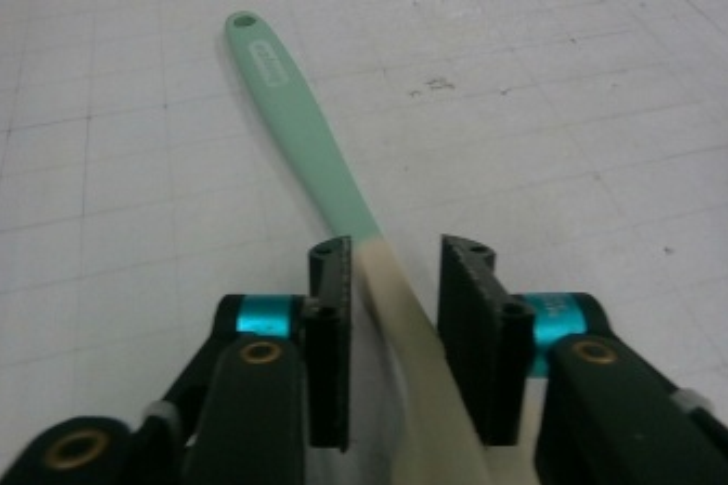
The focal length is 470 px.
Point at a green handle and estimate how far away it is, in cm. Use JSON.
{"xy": [282, 96], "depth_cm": 14.4}
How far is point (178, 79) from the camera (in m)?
0.16
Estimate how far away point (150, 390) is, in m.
0.10
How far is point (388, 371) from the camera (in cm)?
9.2
